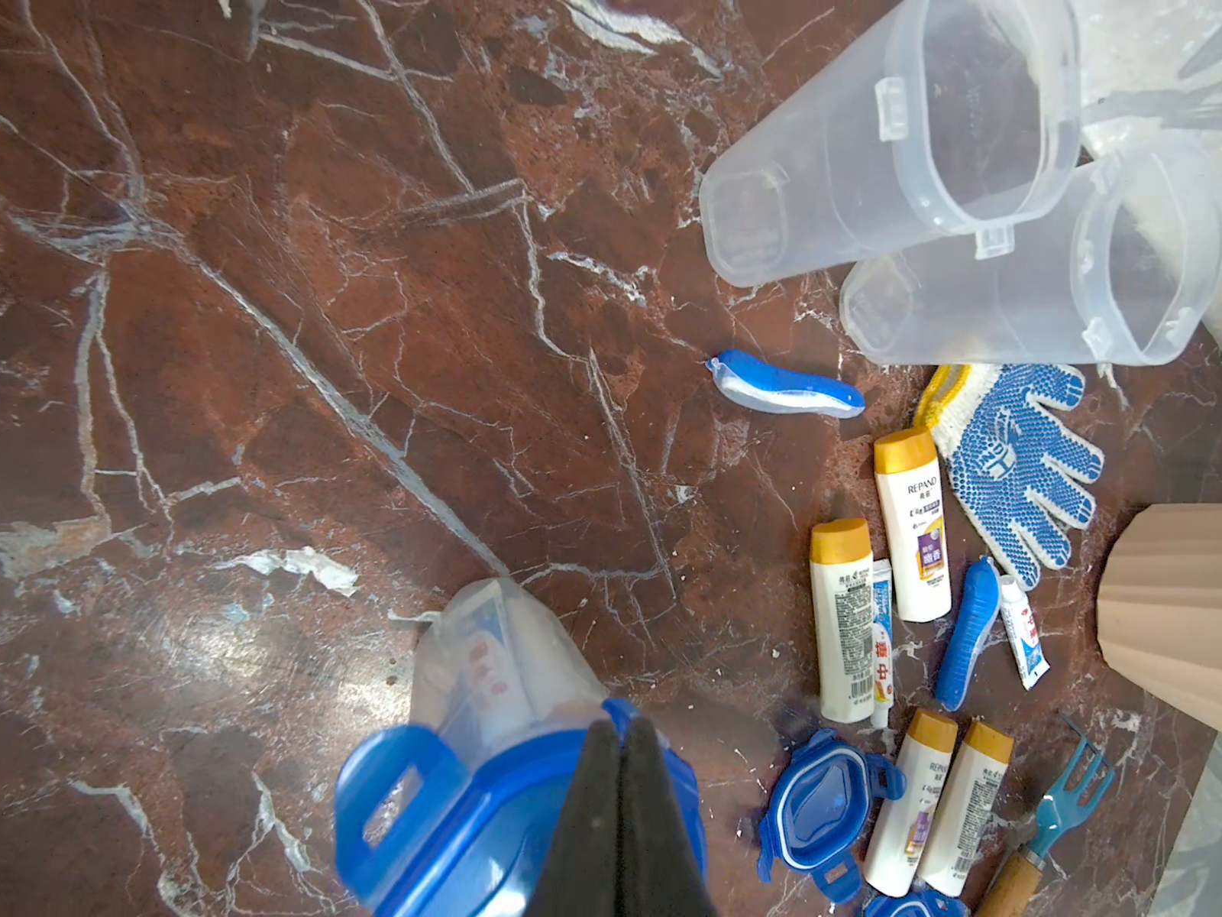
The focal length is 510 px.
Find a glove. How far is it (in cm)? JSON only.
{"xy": [1018, 463], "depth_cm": 38.6}
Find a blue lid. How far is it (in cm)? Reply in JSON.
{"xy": [815, 819], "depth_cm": 35.7}
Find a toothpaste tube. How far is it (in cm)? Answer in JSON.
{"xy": [880, 628], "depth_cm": 34.7}
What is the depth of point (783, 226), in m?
0.222
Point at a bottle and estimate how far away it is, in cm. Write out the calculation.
Location: (906, 460)
Edges: (901, 431), (927, 621)
Apparent span = √((927 − 901)² + (621 − 431)²) = 192 px
Real span ≈ 12.2 cm
Distance = focal length × real span ÷ apparent span = 510 × 12.2 ÷ 192 = 32.4 cm
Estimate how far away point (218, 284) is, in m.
0.208
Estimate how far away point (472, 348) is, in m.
0.245
